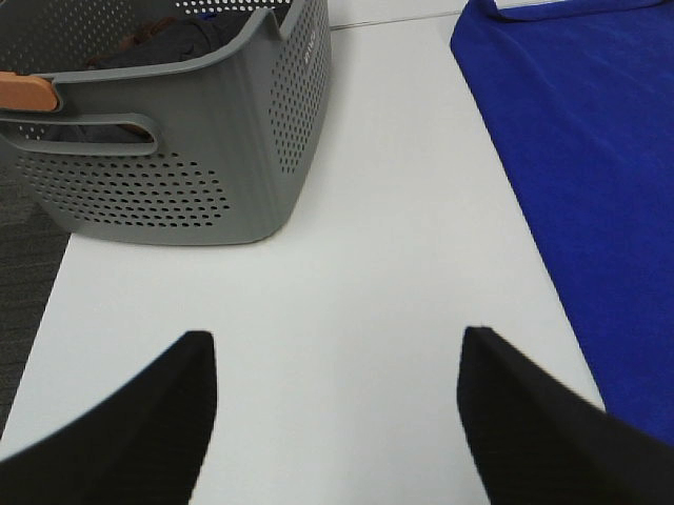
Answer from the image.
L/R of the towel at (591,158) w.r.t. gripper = Right
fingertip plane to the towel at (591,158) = 37.5 cm
